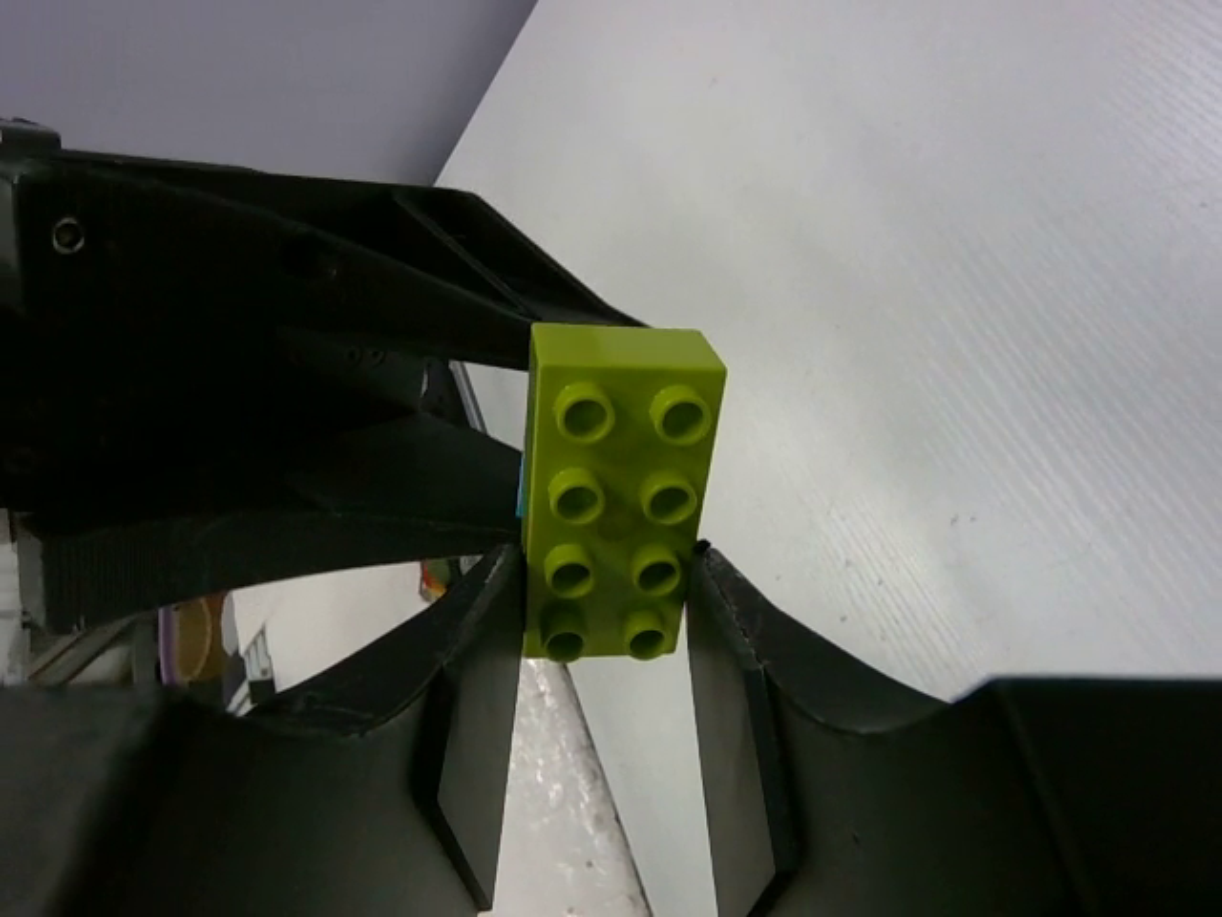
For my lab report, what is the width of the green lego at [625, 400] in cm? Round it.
approximately 3 cm
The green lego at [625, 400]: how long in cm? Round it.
approximately 6 cm
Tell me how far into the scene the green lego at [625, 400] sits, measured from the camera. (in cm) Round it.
approximately 12 cm
